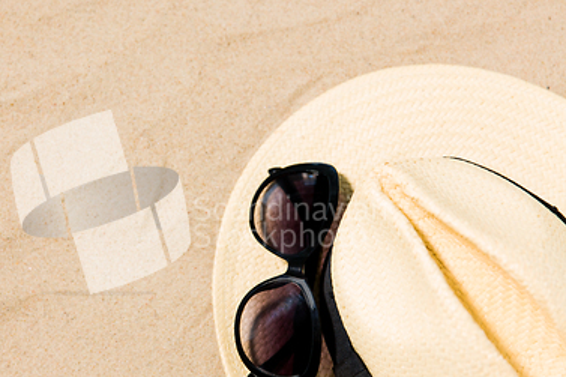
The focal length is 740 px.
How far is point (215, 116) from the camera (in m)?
0.64
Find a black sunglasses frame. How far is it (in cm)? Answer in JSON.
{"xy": [292, 275], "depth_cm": 46.7}
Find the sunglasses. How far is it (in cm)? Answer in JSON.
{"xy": [287, 293], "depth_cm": 46.7}
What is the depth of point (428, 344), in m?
0.36
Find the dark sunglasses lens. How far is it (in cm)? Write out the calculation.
Location: (278, 331)
Edges: (275, 284), (283, 376)
Size in pixels = sqrt((283 - 275)^2 + (376 - 284)^2) = 92 px
Real size: about 5.8 cm
Depth = focal length * real size / size in pixels = 740 * 5.8 / 92 = 46.7 cm
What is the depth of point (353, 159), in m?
0.49
